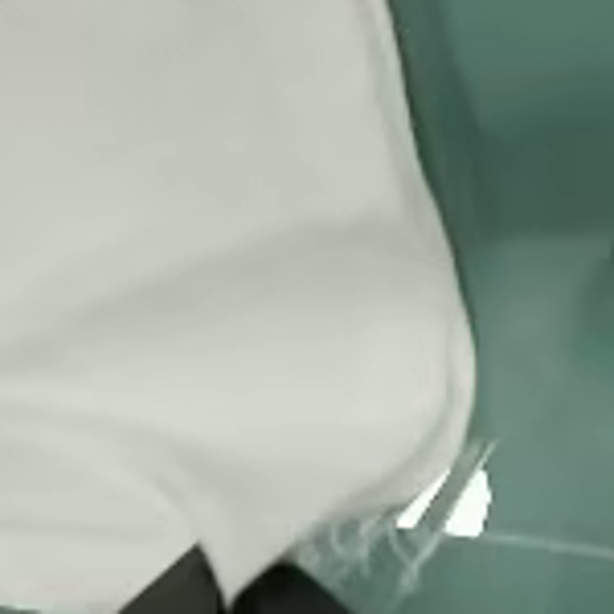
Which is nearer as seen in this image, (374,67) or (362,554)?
(374,67)

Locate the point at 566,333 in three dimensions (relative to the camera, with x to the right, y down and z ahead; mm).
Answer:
(45, 5, 170)

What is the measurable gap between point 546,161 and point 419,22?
31mm

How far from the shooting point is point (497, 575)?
20.6cm

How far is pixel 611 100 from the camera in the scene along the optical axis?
147mm

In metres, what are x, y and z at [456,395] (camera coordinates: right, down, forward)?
(0.030, 0.018, 0.190)

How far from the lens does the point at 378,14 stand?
162 mm

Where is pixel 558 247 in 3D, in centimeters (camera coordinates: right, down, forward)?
(4.2, -1.0, 16.3)

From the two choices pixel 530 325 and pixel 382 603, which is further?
pixel 382 603

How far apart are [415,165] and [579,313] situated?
3.8 centimetres

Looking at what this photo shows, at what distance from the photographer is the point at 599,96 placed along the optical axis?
14.8 centimetres

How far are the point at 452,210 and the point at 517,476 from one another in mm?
57

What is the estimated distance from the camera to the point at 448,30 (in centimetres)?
15.8

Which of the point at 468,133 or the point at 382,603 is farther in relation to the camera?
the point at 382,603

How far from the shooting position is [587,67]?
14.7 centimetres

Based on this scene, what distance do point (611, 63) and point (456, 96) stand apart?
0.03 m

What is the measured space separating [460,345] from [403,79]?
52mm

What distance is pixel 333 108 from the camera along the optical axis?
17.6cm

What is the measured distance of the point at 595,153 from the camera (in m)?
0.15

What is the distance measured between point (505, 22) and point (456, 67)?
11 millimetres

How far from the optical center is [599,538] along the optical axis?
0.18 metres
